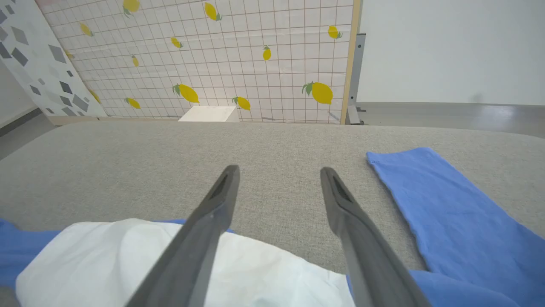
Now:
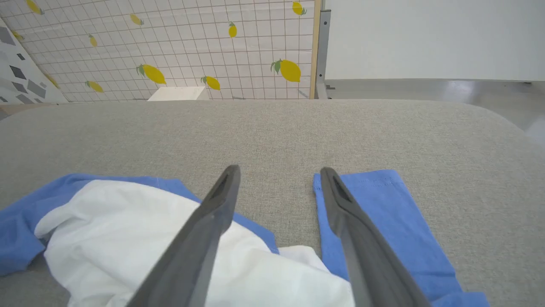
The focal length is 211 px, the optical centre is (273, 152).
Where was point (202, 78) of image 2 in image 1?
[233, 98]
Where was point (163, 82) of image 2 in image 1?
[197, 101]
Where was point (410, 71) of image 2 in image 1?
[450, 95]
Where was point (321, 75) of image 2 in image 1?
[352, 97]
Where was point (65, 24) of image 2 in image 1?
[112, 45]
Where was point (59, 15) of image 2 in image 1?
[107, 37]
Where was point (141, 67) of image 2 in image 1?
[177, 87]
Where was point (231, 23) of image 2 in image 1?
[266, 46]
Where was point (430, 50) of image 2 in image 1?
[473, 74]
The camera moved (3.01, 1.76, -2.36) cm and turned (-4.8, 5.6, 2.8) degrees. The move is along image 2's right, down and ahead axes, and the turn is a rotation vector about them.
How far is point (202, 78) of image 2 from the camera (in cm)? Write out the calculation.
In image 1: (233, 98)
Lens distortion: small
Corrected for the turn = (233, 98) rotated by (4.8, -5.6, -2.8) degrees = (207, 80)
Parallax in x = 207 - 202 = 5 px, too small to triangulate
Estimated depth ~ 90.3 cm
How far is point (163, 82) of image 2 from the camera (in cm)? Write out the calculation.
In image 1: (197, 101)
Lens distortion: small
Corrected for the turn = (197, 101) rotated by (4.8, -5.6, -2.8) degrees = (168, 84)
Parallax in x = 168 - 163 = 5 px, too small to triangulate
Estimated depth ~ 93.1 cm
